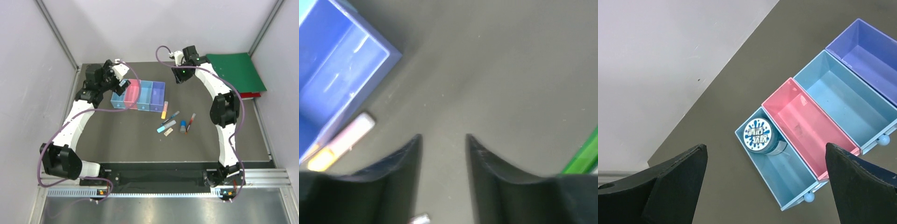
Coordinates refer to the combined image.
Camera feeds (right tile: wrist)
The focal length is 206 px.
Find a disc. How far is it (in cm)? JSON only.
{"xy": [760, 136], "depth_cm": 36.5}
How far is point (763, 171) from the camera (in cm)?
36.6
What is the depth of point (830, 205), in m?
0.36
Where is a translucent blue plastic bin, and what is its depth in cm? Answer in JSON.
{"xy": [788, 177], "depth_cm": 39.8}
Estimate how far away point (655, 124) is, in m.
0.53
